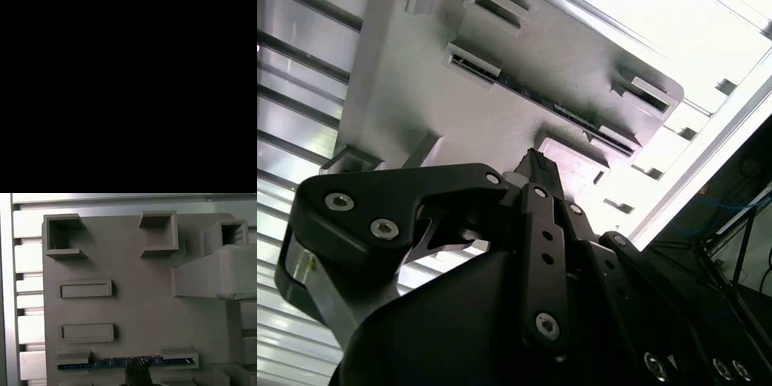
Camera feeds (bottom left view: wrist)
The grey holder plate at 135,313 lies at roughly 25.2 centimetres from the camera.
Measured from the camera, pixel 20,333 is 25.2 centimetres away.
Straight-line distance, pixel 201,199 to the grey holder plate at 135,313: 15.2 centimetres.
The estimated depth of pixel 4,314 from the camera is 25.1 centimetres.
The photo places pixel 36,294 at a depth of 25.4 centimetres.
